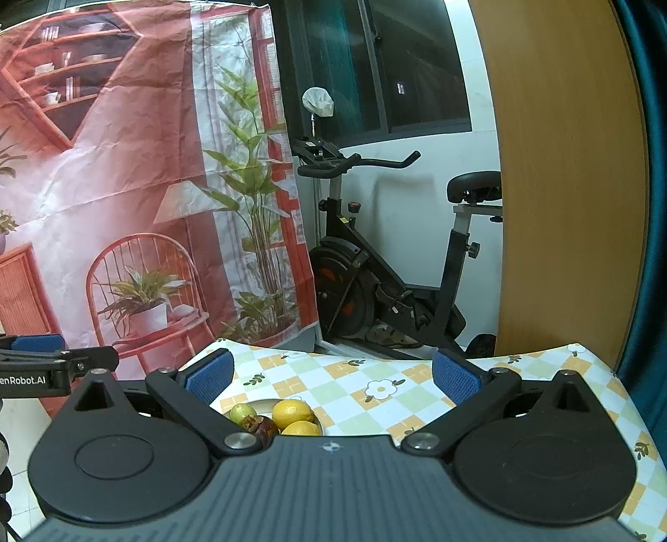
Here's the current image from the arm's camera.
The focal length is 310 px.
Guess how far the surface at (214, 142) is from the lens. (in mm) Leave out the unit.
960
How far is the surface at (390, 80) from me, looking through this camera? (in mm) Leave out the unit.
1301
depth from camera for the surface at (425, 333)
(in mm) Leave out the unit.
1139
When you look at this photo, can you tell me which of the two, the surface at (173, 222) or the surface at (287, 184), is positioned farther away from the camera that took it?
surface at (287, 184)
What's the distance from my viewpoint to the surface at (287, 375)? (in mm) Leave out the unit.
588
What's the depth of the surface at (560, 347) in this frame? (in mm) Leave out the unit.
489
